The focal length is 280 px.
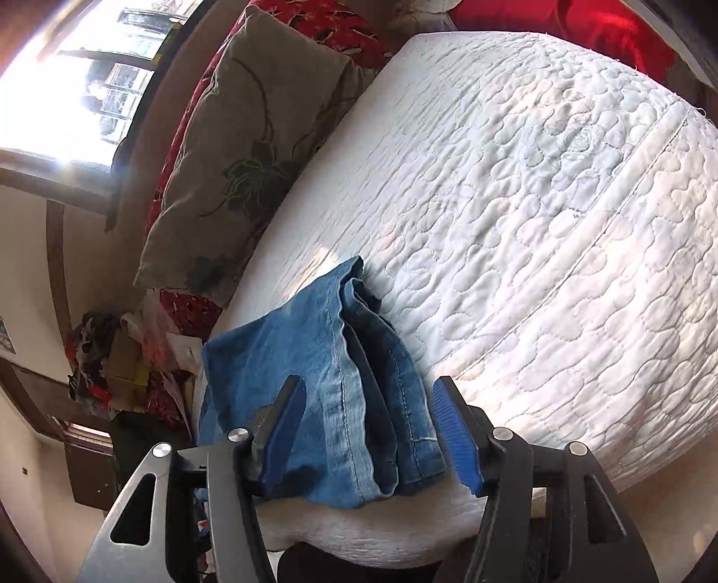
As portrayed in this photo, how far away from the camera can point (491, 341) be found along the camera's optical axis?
138 millimetres

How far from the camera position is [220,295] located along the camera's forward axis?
0.605m

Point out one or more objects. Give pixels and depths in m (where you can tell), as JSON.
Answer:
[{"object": "bright window", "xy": [80, 90]}, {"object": "pants", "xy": [323, 403]}, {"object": "pillow", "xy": [242, 148], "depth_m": 0.385}, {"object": "mattress", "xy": [538, 202], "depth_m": 0.129}]

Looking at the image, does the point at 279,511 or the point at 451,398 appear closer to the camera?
the point at 451,398

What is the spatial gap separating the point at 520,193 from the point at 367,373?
147 mm

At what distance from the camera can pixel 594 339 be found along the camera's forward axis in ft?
0.311

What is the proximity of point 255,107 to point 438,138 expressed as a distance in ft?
1.081

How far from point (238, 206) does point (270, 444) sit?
51.0 centimetres

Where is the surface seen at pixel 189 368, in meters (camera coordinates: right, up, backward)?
(-0.599, -0.211, -0.792)

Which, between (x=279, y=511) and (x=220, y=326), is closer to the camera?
(x=279, y=511)

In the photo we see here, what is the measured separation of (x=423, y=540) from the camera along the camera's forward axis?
0.129m

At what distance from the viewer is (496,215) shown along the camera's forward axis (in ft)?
0.493

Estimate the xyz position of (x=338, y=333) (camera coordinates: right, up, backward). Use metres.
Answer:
(-0.017, -0.018, -0.182)

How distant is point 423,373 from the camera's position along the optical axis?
16.6 centimetres

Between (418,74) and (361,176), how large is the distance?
0.173m

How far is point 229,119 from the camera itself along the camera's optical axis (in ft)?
1.122

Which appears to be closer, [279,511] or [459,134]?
[459,134]

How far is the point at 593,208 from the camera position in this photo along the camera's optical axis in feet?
0.335
